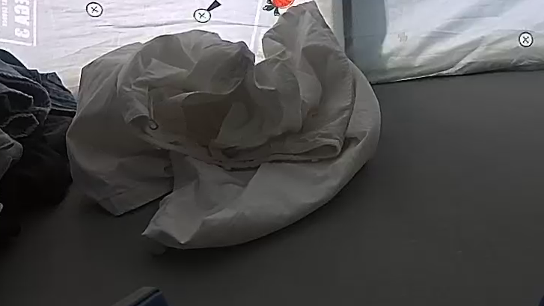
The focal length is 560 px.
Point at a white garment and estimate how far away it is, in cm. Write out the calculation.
Pixel: (243, 147)
Edges: (72, 169), (376, 98)
Apparent size = √((376 − 72)² + (169 − 98)²) = 312 px
True size ≈ 41.8 cm
Distance from the camera = focal length × true size ÷ apparent size = 560 × 41.8 ÷ 312 = 75.0 cm
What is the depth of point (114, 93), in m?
0.65
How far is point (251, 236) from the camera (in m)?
0.61
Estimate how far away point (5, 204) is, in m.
0.60
